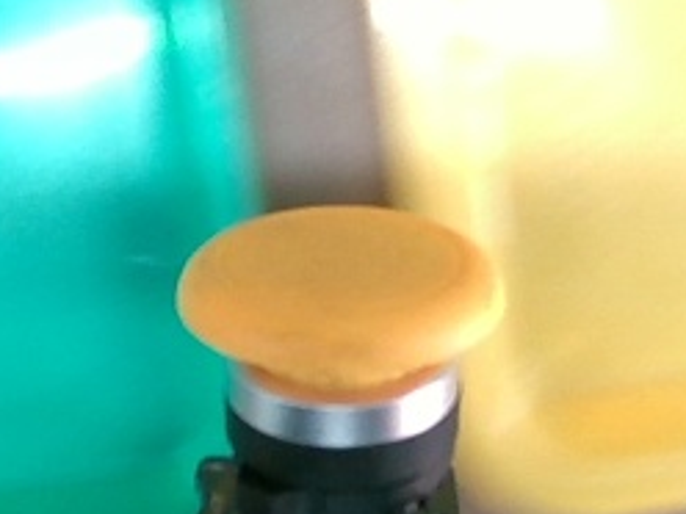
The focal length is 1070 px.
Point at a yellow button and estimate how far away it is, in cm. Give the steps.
Position in the image: (338, 302)
Edge pixels: (178, 303), (499, 303)
Apparent size = 499 − 178 = 321 px
Real size ≈ 4.1 cm
Distance from the camera = focal length × real size / apparent size = 1070 × 4.1 / 321 = 13.7 cm
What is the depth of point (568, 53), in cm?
27.2
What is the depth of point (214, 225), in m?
0.25
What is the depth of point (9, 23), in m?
0.26
